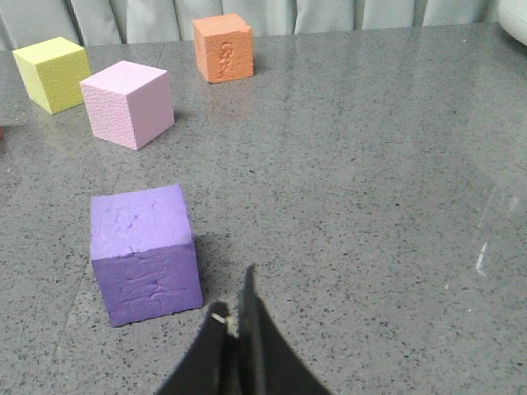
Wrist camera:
> How long is the purple cube located at x=142, y=245 in reality (centimetres)?
8.2 cm.
> Judging by the image, how wide do you think the purple cube located at x=142, y=245 is (centimetres)?
5.7 cm.
> What distance separates the purple cube located at x=142, y=245 from the camera (centimetres)?
25.9 cm.
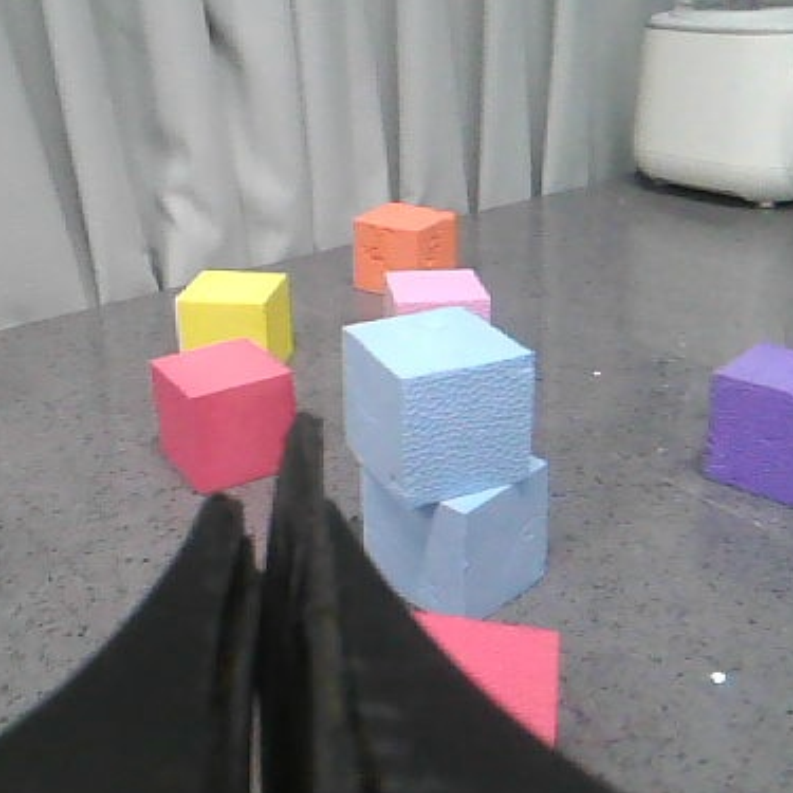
> Judging by the image, how wide do you think the smooth blue block located at x=436, y=381 is (centimetres)?
8.1 cm.
> What distance separates the smooth blue block located at x=436, y=381 from the camera (centimetres)?
40.9 cm.
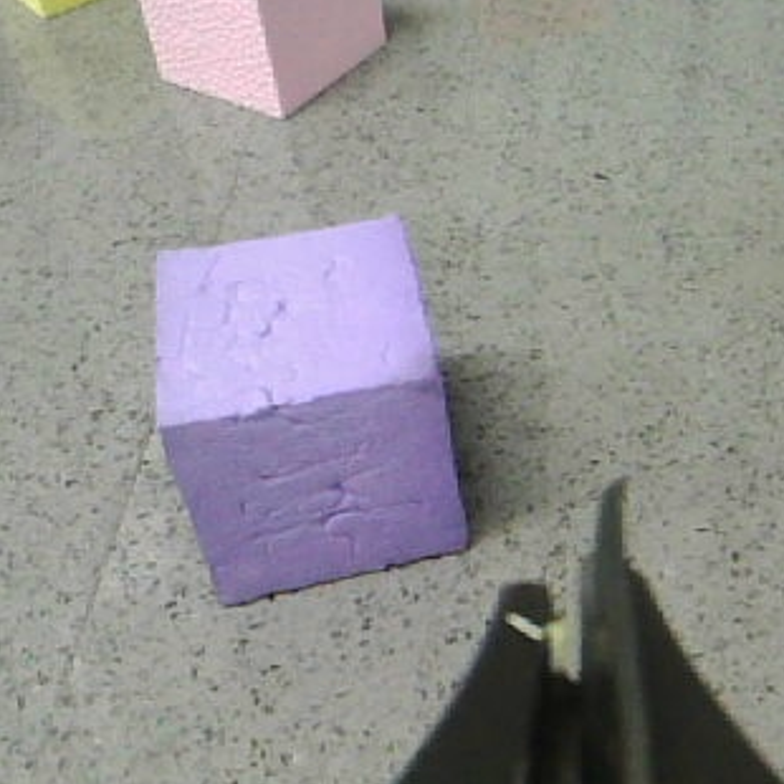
> What distance separates the purple cube from the camera (centimetres)?
25.9 cm.
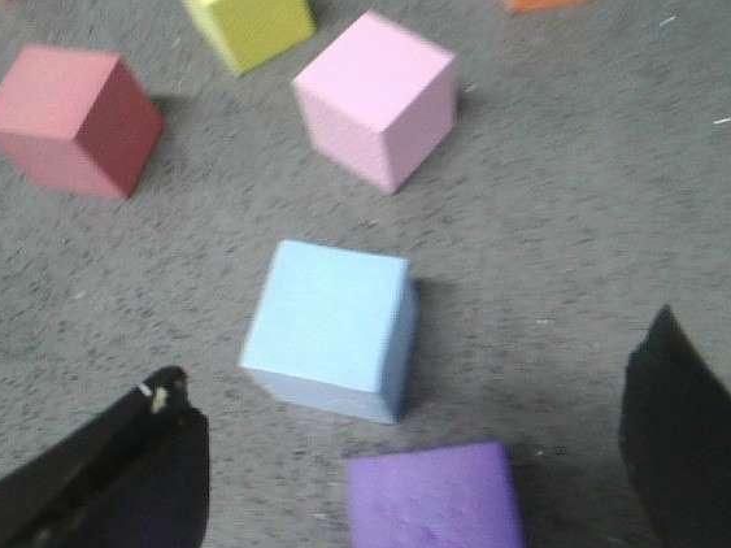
> What distance separates the block located at x=375, y=98 from the camera (centimetres)?
32.5 cm.
